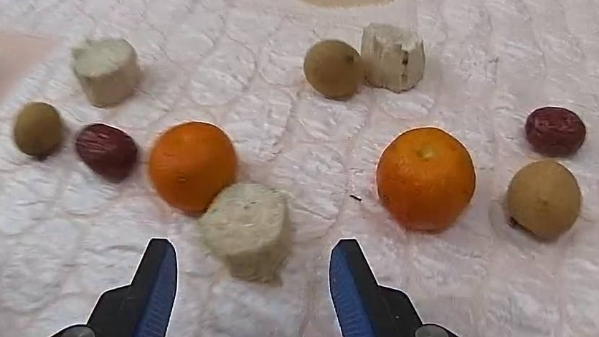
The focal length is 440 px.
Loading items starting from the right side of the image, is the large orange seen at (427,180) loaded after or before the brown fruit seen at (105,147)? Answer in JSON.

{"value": "before"}

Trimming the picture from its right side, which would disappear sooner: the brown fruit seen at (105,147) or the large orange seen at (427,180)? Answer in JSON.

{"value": "the large orange"}

